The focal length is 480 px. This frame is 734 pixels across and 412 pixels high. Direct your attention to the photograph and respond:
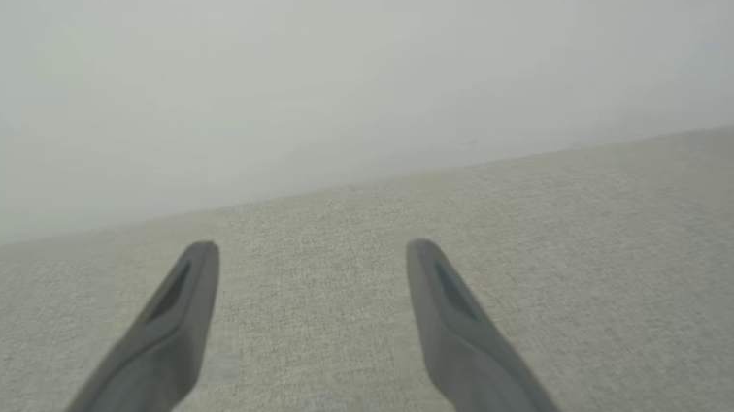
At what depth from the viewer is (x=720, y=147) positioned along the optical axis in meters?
0.348

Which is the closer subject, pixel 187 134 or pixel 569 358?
pixel 569 358

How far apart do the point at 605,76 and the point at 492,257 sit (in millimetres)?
404

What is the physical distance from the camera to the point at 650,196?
295mm

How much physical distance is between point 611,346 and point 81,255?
32.0cm

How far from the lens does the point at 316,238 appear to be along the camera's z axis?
0.958 ft

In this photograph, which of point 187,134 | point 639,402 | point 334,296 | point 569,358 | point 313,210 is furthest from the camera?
point 187,134

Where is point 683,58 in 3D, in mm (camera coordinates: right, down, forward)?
(365, -170, 567)

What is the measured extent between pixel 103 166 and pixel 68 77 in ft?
0.318

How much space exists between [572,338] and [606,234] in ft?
0.289

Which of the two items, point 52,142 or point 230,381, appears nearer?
point 230,381

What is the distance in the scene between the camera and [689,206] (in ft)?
0.918

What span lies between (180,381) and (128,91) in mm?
464

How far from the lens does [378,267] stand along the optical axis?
0.842ft

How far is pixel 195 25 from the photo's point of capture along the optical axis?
45.1cm

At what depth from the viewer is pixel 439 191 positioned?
335mm

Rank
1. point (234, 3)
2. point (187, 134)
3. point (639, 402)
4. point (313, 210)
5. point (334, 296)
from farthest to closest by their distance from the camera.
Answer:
point (187, 134)
point (234, 3)
point (313, 210)
point (334, 296)
point (639, 402)

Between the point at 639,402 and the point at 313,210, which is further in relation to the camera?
the point at 313,210

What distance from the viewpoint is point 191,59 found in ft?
1.522

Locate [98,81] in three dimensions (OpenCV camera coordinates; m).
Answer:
(-0.267, -0.125, 0.457)

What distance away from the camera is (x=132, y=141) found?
19.24 inches

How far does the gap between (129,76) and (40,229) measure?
0.215 m

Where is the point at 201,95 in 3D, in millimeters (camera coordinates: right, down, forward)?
(-169, -114, 481)
